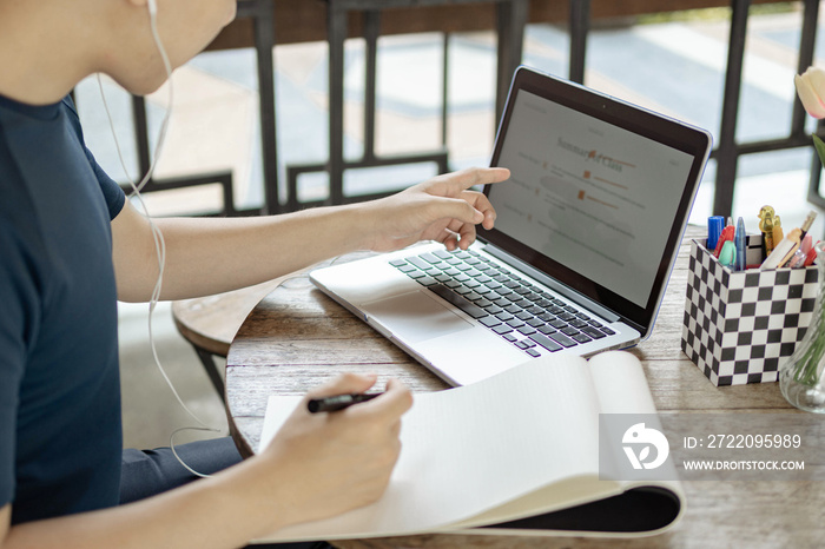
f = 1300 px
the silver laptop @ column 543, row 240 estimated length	12.9 inches.
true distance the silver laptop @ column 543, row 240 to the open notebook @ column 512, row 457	13.5 inches.
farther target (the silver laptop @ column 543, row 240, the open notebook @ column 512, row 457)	The silver laptop.
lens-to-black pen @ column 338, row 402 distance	36.1 inches.
